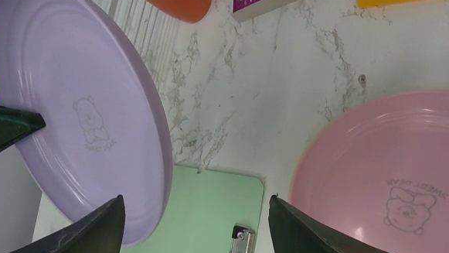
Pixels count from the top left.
Q1. Judging by the photo, is the pink plate near (x=372, y=176) more to the left or more to the right than the lilac plate near (x=65, y=64)?
A) right B) left
A1. A

Q2. In image coordinates, must the lilac plate near (x=65, y=64) move up or down to reach the pink plate near (x=372, y=176)?
A) down B) up
A2. A

Q3. Would the gripper fingertips undershoot the pink plate near (x=372, y=176) given a forward move of 5 cm?
A) No B) Yes
A3. B

